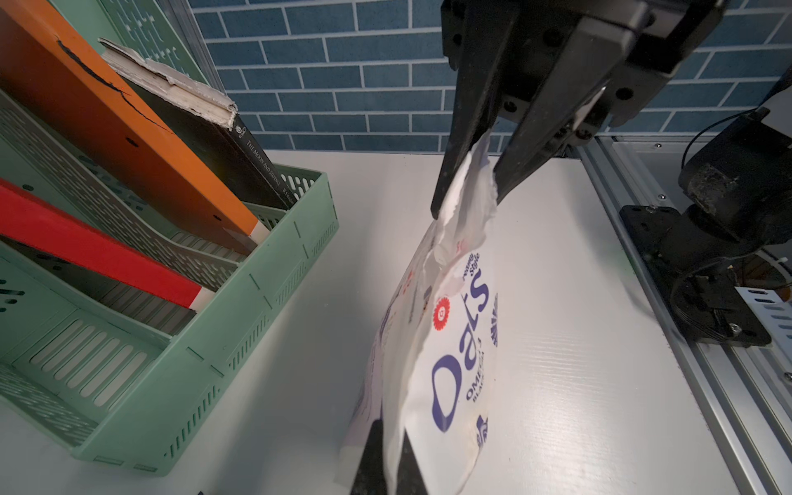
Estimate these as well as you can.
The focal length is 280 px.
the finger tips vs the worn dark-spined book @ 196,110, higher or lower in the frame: lower
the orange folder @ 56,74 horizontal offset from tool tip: left 18.7 centimeters
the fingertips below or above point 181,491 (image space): above
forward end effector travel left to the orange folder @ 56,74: 12.4 centimeters
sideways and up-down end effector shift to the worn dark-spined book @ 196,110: left 15.0 centimeters, up 9.1 centimeters
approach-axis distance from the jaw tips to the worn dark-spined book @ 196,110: 18.5 centimeters
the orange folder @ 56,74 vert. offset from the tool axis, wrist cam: up 10.8 centimeters
